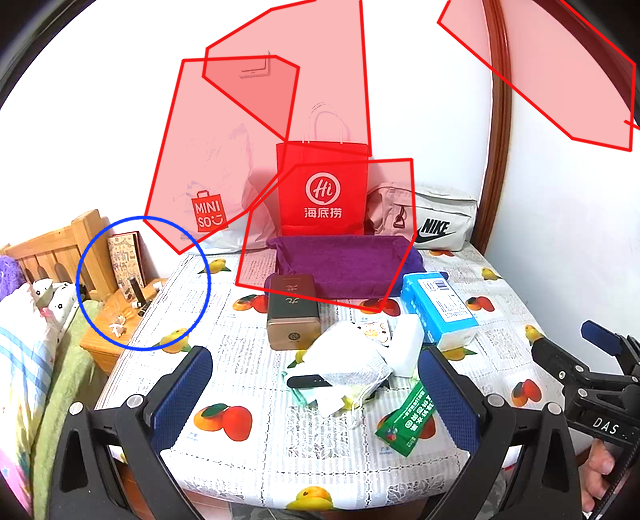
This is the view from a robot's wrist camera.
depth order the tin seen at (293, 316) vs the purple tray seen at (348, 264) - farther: The purple tray.
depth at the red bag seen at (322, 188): 23 inches.
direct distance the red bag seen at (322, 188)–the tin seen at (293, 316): 14 inches.
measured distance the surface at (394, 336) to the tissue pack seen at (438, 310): 4 inches.
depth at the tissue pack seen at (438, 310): 15 inches.
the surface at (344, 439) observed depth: 10 inches.
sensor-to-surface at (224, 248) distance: 23 inches.
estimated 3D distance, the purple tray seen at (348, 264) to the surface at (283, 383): 13 inches.
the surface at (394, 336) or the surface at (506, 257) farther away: The surface at (506, 257).
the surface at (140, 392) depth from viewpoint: 11 inches.
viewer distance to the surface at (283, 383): 13 inches.
